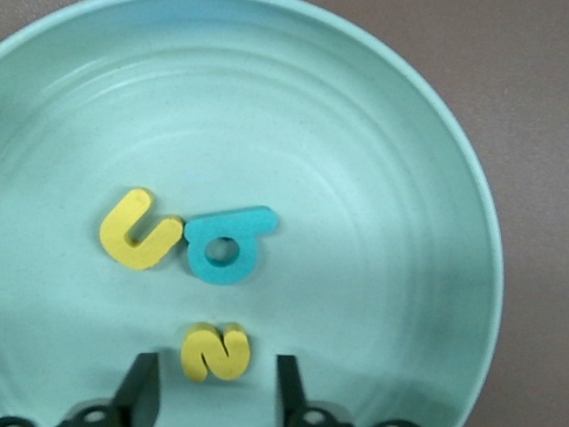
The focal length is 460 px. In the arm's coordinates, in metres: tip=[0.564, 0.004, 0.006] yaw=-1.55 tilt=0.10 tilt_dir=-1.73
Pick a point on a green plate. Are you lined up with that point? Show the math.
Green plate: pixel (364, 109)
Spot straight below the gripper: (219, 377)
Gap right in the image ~ 0.049 m
Gap up in the image ~ 0.096 m
Image right, in the arm's axes = (cos(yaw), sin(yaw)) = (cos(-1.55), sin(-1.55)) = (0.021, -1.000)
Image up, in the arm's axes = (-sin(yaw), cos(yaw)) = (1.000, 0.021)
Move = gap right * image right + gap up * image up = 0.049 * (0.021, -1.000) + 0.096 * (1.000, 0.021) = (0.097, -0.047) m
New position = tip + move = (0.564, 0.004) + (0.097, -0.047) = (0.661, -0.043) m
Distance to move = sqrt(0.097**2 + (-0.047)**2) = 0.108 m
Lined up (within 0.02 m)? 0.108 >= 0.02, so no
